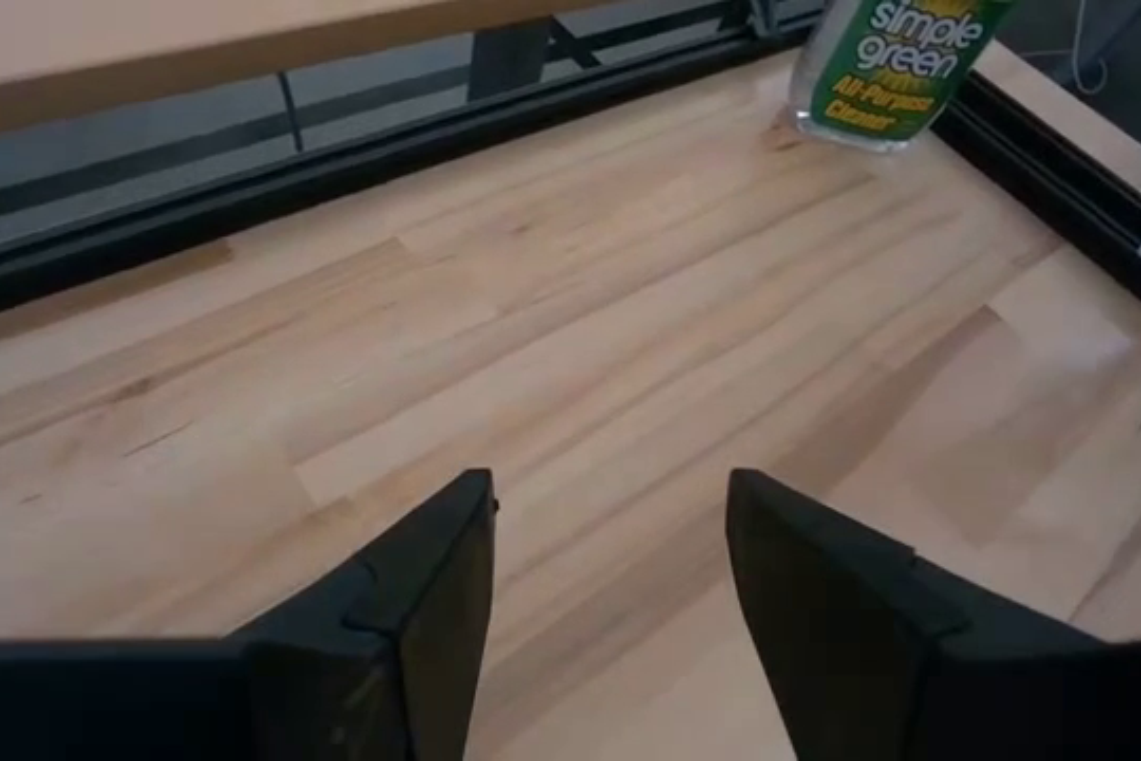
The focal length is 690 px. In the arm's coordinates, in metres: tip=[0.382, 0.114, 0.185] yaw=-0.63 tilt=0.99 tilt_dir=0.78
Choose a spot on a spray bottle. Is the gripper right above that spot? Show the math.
Spray bottle: pixel (890, 51)
Where the gripper would land: (476, 716)
Gap right in the image ≈ 0.226 m
Gap up in the image ≈ 0.381 m
Image right, in the arm's axes = (cos(yaw), sin(yaw)) = (cos(-0.63), sin(-0.63)) = (0.808, -0.589)
Image up, in the arm's axes = (-sin(yaw), cos(yaw)) = (0.589, 0.808)
Move = gap right · image right + gap up · image up = 0.226 · (0.808, -0.589) + 0.381 · (0.589, 0.808) = (0.407, 0.175) m
Target = tip + move = (0.382, 0.114) + (0.407, 0.175) = (0.789, 0.289) m
Distance to move = √(0.407² + 0.175²) = 0.443 m
Lined up (within 0.02 m)? 0.443 ≥ 0.02, so no
